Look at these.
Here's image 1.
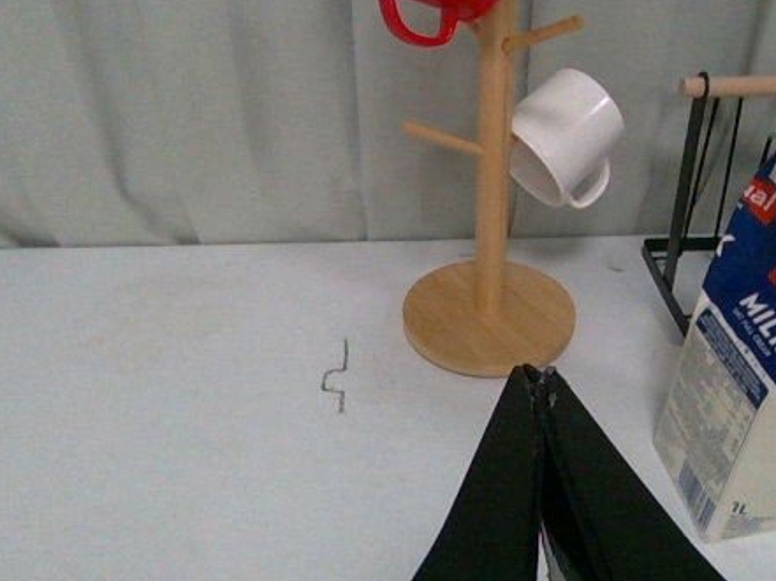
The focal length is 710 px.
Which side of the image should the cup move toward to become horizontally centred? left
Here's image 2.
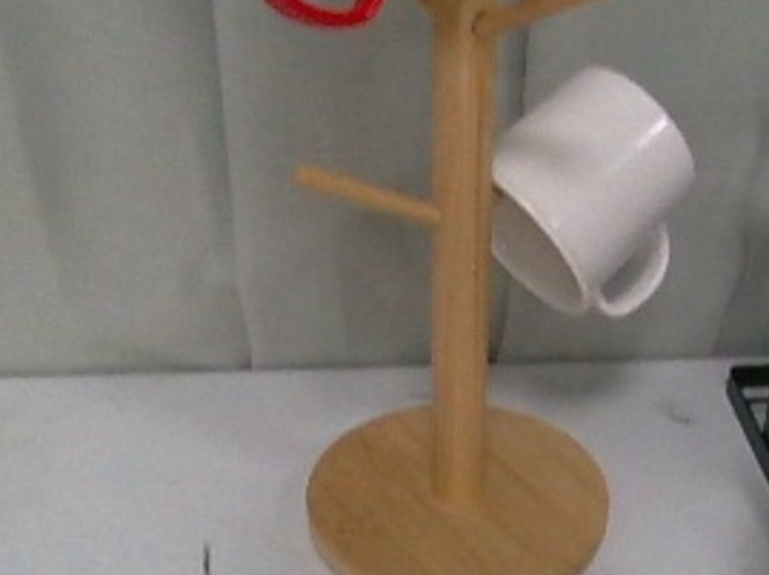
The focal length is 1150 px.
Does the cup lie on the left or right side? right
